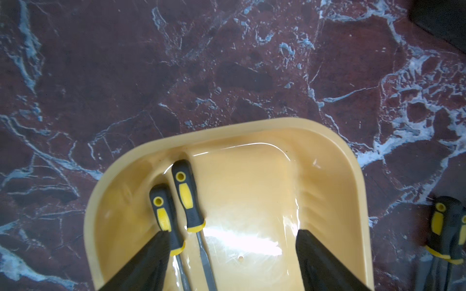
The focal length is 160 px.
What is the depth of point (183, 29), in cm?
14.5
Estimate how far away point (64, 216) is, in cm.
14.9
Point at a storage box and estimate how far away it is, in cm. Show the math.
Location: (252, 126)
Edge pixels: (87, 207), (366, 203)
Apparent size = √((366 - 87)² + (207 - 203)²) = 279 px
Real size ≈ 16.2 cm
Depth = focal length · real size / apparent size = 160 · 16.2 / 279 = 9.3 cm
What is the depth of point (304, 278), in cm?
8.6
